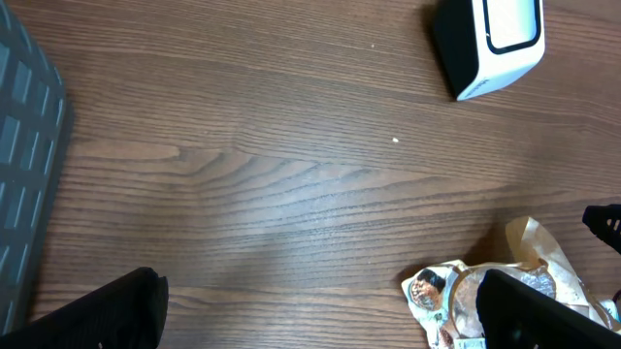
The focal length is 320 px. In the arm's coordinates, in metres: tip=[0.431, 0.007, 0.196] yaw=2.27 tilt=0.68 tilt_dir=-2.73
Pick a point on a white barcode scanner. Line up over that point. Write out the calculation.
White barcode scanner: pixel (488, 30)
Going straight down, the gripper lands at: (258, 253)
Offset right in the picture ≈ 0.204 m
Offset up in the picture ≈ 0.214 m
Picture right, in the arm's axes = (cos(yaw), sin(yaw)) = (cos(2.27), sin(2.27)) = (-0.644, 0.765)
Picture up, in the arm's axes = (-sin(yaw), cos(yaw)) = (-0.765, -0.644)
Move = offset right × picture right + offset up × picture up = 0.204 × (-0.644, 0.765) + 0.214 × (-0.765, -0.644) = (-0.295, 0.018) m
New position = tip + move = (0.431, 0.007) + (-0.295, 0.018) = (0.136, 0.025) m
Distance to move = √((-0.295)² + 0.018²) = 0.296 m
Lined up before moving (within 0.02 m)? 0.296 ≥ 0.02, so no
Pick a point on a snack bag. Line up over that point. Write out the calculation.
Snack bag: pixel (441, 290)
Going straight down, the gripper lands at: (258, 253)
Offset right in the picture ≈ 0.170 m
Offset up in the picture ≈ -0.033 m
Picture right, in the arm's axes = (cos(yaw), sin(yaw)) = (cos(2.27), sin(2.27)) = (-0.644, 0.765)
Picture up, in the arm's axes = (-sin(yaw), cos(yaw)) = (-0.765, -0.644)
Move = offset right × picture right + offset up × picture up = 0.170 × (-0.644, 0.765) + (-0.033) × (-0.765, -0.644) = (-0.084, 0.151) m
New position = tip + move = (0.431, 0.007) + (-0.084, 0.151) = (0.347, 0.158) m
Distance to move = √((-0.084)² + 0.151²) = 0.173 m
Lined up before moving (within 0.02 m)? 0.173 ≥ 0.02, so no
